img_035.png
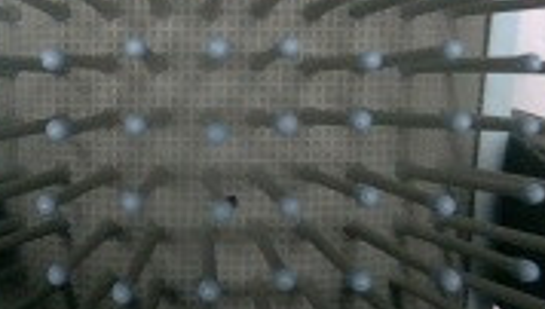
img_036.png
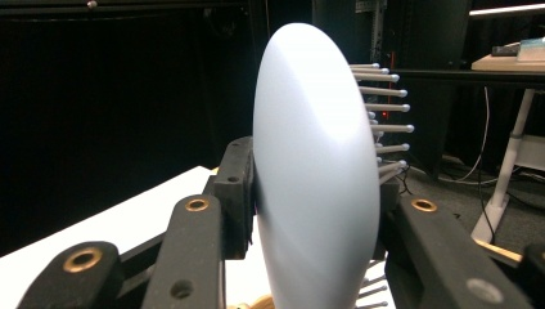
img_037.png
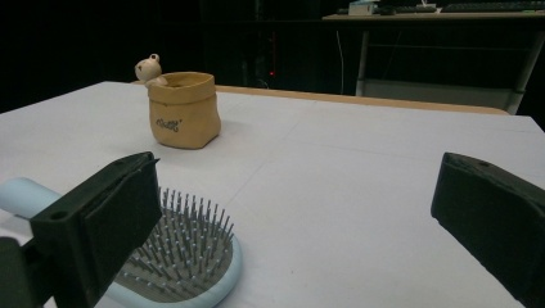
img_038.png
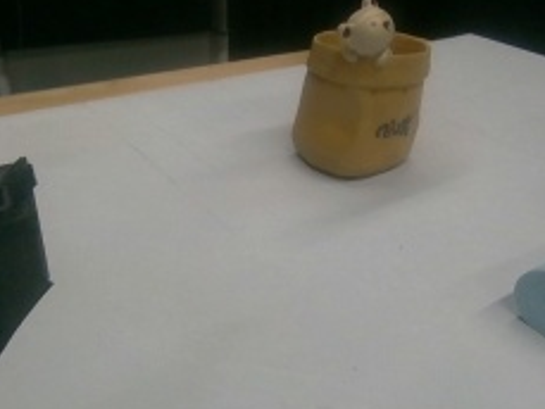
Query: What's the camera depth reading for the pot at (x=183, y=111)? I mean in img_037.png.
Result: The distance from the camera to the pot at (x=183, y=111) is 30.7 centimeters.
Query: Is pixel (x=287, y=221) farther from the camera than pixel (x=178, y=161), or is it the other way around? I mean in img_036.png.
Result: In terms of distance to the camera, between pixel (x=287, y=221) and pixel (x=178, y=161) the larger belongs to pixel (x=178, y=161).
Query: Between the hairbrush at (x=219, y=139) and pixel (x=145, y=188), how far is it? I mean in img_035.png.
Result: Between pixel (x=145, y=188) and the hairbrush at (x=219, y=139), the distance is 1.1 centimeters.
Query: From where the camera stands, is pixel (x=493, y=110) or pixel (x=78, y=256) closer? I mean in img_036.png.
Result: Measured from the camera, the closer of pixel (x=493, y=110) and pixel (x=78, y=256) is pixel (x=78, y=256).
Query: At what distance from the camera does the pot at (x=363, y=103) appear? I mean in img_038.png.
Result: The z-distance from the camera to the pot at (x=363, y=103) is 30.5 centimeters.
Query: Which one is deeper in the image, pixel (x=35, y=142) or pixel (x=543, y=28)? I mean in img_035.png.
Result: Of pixel (x=543, y=28) and pixel (x=35, y=142), the one sitting further away is pixel (x=543, y=28).
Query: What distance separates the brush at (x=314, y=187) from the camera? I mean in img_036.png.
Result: The distance between the camera and the brush at (x=314, y=187) comes out to 6.6 centimeters.
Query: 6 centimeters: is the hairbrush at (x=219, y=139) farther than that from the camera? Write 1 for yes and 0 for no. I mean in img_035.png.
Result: 1
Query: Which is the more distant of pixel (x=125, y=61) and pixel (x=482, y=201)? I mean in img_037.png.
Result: As for pixel (x=125, y=61) and pixel (x=482, y=201), the farther away is pixel (x=125, y=61).
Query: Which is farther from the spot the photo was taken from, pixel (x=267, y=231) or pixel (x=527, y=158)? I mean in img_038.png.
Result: Of pixel (x=267, y=231) and pixel (x=527, y=158), the one farther from the camera is pixel (x=527, y=158).
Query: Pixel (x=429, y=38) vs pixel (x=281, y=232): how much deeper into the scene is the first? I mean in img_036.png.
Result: The front-to-back separation from pixel (x=281, y=232) back to pixel (x=429, y=38) is 136.0 centimeters.
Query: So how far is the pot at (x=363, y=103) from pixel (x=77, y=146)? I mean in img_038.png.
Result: In the real scene, the pot at (x=363, y=103) and pixel (x=77, y=146) are separated by 19.4 centimeters, point to point.
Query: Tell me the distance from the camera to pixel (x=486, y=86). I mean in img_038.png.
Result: Measured from the camera, pixel (x=486, y=86) is 51.4 centimeters away.
